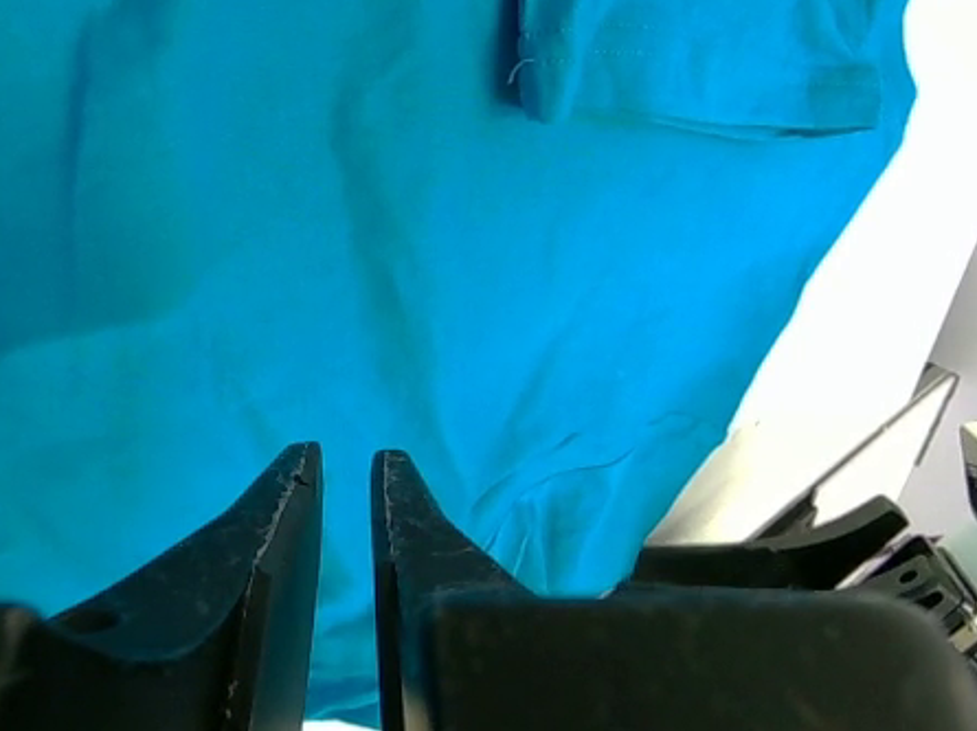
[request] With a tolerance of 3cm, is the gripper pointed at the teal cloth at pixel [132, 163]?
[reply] no
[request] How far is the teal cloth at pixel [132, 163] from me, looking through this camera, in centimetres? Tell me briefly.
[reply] The teal cloth at pixel [132, 163] is at a depth of 15.8cm.
